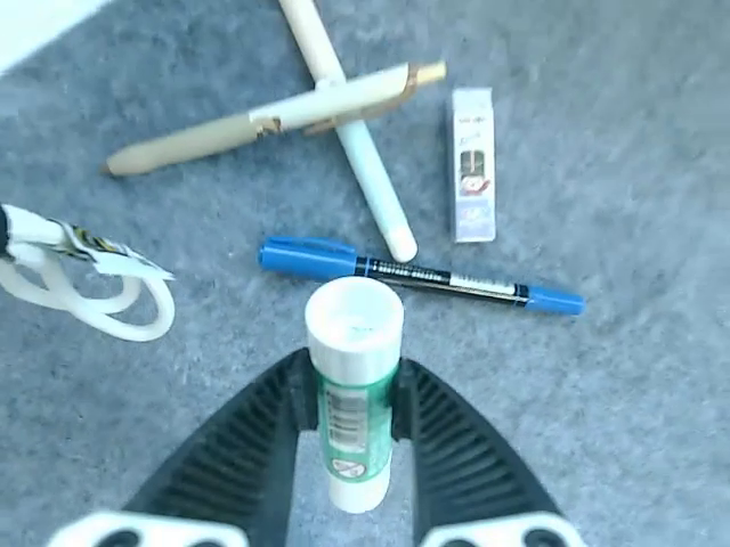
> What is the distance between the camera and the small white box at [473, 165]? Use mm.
About 207 mm from the camera.
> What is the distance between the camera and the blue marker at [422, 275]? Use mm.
About 217 mm from the camera.
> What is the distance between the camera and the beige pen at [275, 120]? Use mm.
About 197 mm from the camera.
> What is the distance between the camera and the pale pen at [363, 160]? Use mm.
About 210 mm from the camera.
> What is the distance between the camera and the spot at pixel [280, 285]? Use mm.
About 222 mm from the camera.
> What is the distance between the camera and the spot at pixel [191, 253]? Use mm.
About 218 mm from the camera.
